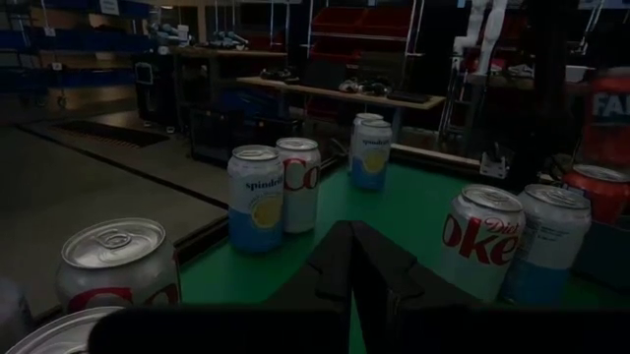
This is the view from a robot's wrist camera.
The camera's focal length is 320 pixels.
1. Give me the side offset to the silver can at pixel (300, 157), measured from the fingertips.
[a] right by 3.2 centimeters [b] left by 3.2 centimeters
[b]
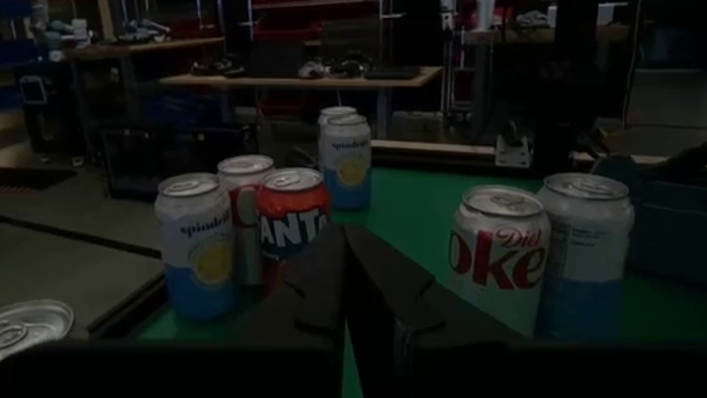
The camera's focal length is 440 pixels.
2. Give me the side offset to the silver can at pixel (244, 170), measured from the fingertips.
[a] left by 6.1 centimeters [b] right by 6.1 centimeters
[a]
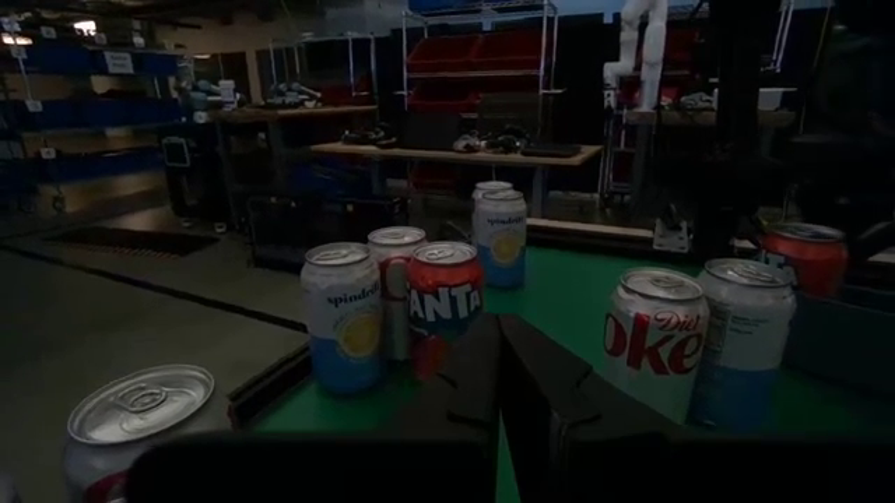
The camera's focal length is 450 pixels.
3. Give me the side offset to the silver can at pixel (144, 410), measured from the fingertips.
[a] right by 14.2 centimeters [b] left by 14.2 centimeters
[b]
